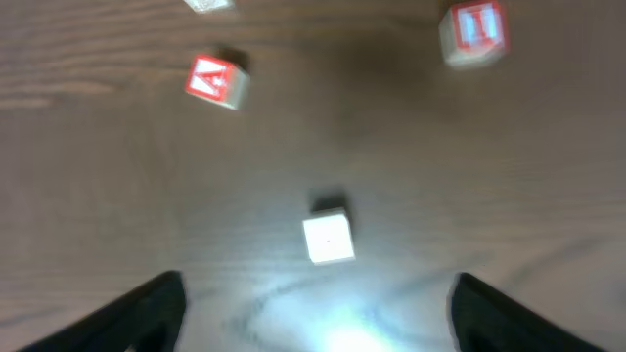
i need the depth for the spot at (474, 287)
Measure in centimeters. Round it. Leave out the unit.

8

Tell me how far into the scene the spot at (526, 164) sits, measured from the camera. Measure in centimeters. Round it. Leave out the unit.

24

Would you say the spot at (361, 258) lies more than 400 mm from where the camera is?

no

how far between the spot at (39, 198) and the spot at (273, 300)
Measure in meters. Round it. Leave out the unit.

0.23

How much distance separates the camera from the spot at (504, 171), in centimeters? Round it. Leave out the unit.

24

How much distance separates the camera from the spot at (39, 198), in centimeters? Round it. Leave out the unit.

28

